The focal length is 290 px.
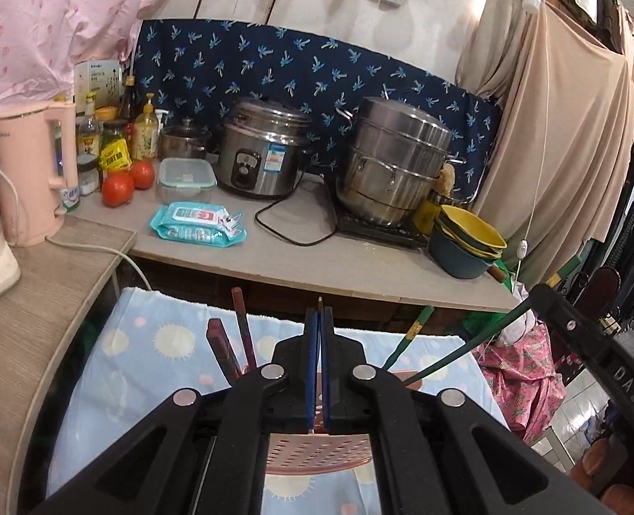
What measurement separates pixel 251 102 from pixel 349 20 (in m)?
0.576

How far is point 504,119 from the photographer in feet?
2.750

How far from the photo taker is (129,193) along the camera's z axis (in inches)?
21.88

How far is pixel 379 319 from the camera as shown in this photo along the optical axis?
0.801 m

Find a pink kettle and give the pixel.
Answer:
(36, 164)

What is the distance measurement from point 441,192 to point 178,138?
863 millimetres

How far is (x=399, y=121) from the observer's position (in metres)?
0.599

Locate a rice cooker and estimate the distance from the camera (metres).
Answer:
(263, 150), 0.677 metres

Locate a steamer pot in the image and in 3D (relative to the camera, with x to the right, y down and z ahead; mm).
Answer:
[394, 158], at (189, -238, 644)

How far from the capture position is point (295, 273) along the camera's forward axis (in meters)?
0.560

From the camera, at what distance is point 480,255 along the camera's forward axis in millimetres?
671

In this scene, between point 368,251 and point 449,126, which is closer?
point 368,251

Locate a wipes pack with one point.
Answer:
(198,224)

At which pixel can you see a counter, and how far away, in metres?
(319, 265), 0.602 metres

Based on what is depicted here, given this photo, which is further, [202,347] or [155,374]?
[202,347]

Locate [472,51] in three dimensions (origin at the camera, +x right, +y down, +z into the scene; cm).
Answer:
(64.9, -84.2, 81.3)

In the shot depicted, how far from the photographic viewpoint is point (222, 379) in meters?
0.343

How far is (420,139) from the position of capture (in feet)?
1.998

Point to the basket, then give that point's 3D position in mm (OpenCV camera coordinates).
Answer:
(319, 450), at (2, 180, 220)

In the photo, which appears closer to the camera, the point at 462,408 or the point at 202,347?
the point at 462,408

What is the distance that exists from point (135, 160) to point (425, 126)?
0.836 metres

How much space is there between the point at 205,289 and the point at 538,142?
4.069 feet

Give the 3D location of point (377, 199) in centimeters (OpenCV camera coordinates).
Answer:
(15.5, -14.8, 70.8)
